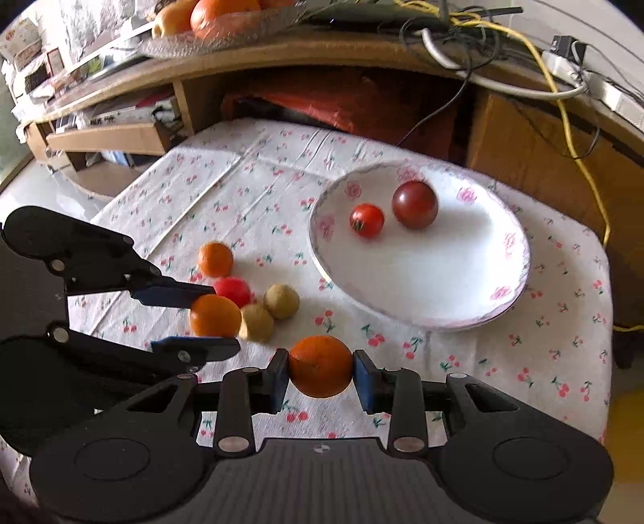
Of the big dark red tomato at (414, 202) and the small orange fruit at (320, 362), the one sitting further away is the big dark red tomato.
